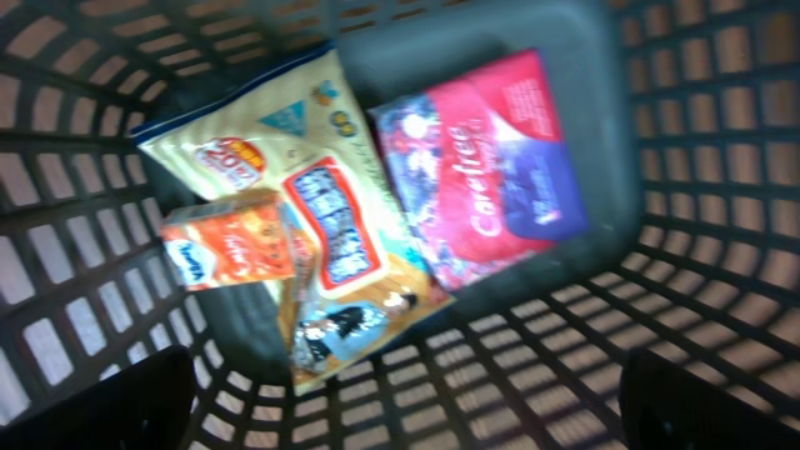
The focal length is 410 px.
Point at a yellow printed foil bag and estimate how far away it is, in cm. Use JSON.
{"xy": [279, 139], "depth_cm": 25.0}
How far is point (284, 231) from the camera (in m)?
0.265
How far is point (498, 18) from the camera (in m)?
0.300
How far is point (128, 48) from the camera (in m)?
0.201
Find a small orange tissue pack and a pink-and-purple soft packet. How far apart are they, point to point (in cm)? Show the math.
Small orange tissue pack: pixel (226, 243), depth: about 25.9 cm
Pink-and-purple soft packet: pixel (481, 175), depth: about 26.4 cm
Offset across the image: about 17.0 cm
Depth offset = 26.4 - 25.9 = 0.5 cm
Total distance = sqrt(offset across the image^2 + depth offset^2) = sqrt(17.0^2 + 0.5^2) = 17.0 cm
